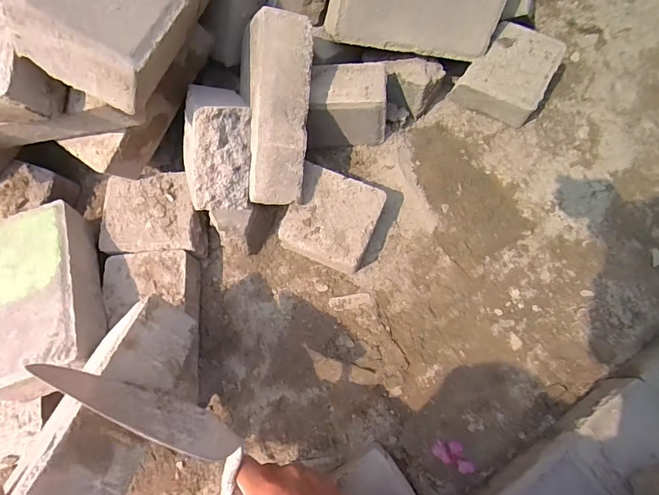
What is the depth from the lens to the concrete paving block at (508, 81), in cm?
57.4
